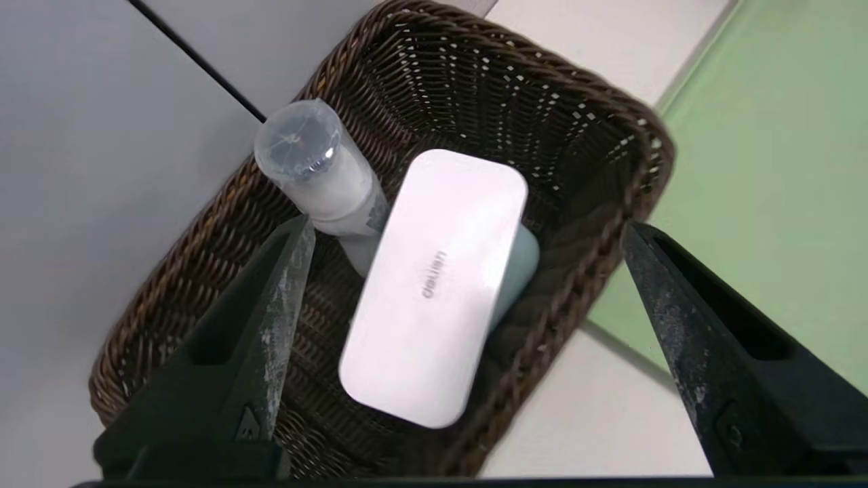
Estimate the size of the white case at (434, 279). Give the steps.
Real size ≈ 13.2 cm
Endpoints: (393, 415), (471, 157)
Size in pixels = √((471 - 393)² + (415 - 157)²) = 270 px
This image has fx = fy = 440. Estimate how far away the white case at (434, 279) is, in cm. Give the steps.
Depth = focal length · real size / size in pixels = 440 · 13.2 / 270 = 21.5 cm
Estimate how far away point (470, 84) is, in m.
0.281
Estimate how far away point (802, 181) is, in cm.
28.6
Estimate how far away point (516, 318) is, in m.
0.233
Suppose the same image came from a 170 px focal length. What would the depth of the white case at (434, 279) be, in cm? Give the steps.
Depth = focal length · real size / size in pixels = 170 · 13.2 / 270 = 8.3 cm
